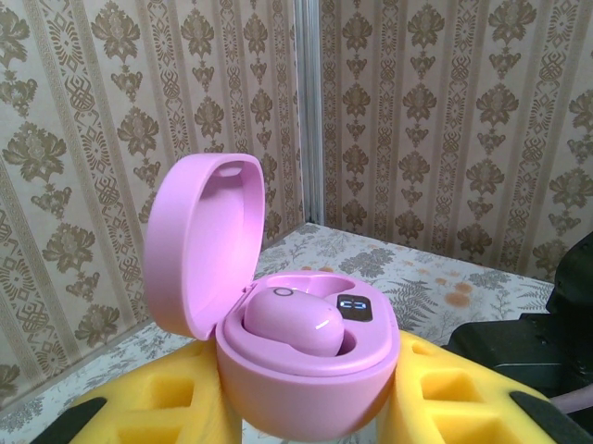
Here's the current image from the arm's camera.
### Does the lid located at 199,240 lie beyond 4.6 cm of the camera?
yes

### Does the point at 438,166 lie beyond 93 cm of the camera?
no

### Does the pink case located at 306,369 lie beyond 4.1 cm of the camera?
yes

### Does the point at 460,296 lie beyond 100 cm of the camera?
no

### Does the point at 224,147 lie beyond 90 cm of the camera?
no

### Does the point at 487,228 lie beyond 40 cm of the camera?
yes

